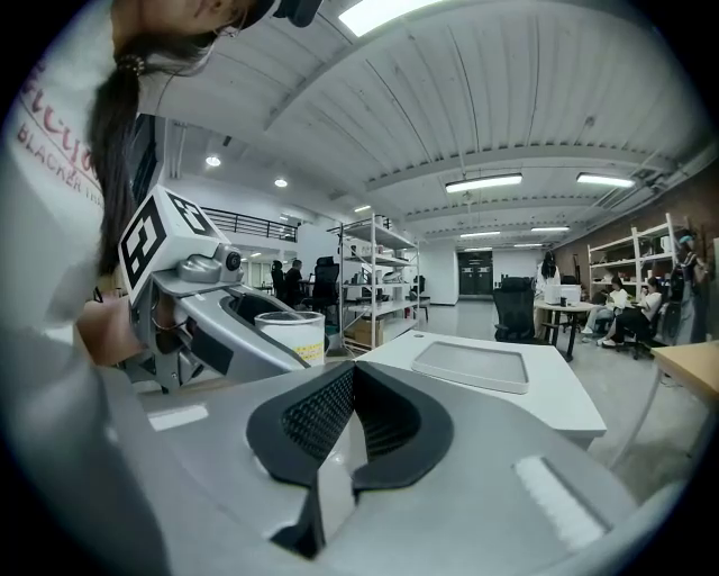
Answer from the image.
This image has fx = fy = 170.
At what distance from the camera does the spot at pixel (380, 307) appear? around 2.08 metres
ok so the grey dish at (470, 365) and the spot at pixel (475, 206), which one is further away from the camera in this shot the spot at pixel (475, 206)
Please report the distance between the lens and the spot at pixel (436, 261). around 4.56 metres
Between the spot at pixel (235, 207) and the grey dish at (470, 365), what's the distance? around 6.46 metres
